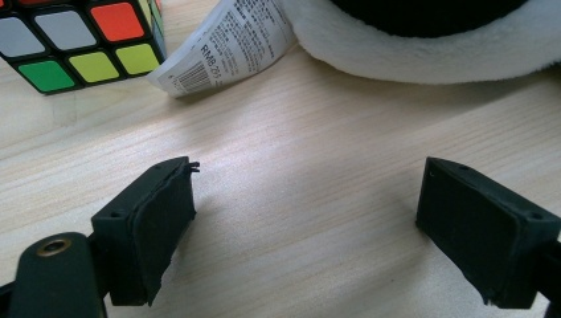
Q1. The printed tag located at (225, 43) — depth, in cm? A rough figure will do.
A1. Approx. 11 centimetres.

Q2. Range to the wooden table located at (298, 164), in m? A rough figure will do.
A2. Approx. 0.11 metres.

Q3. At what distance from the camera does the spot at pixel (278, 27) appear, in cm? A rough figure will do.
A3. Approx. 13 centimetres.

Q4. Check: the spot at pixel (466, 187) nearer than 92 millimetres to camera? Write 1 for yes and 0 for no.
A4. 1

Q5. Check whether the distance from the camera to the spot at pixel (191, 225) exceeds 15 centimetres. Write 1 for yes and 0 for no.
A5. 0

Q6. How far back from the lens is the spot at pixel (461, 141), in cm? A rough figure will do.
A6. Approx. 12 centimetres.

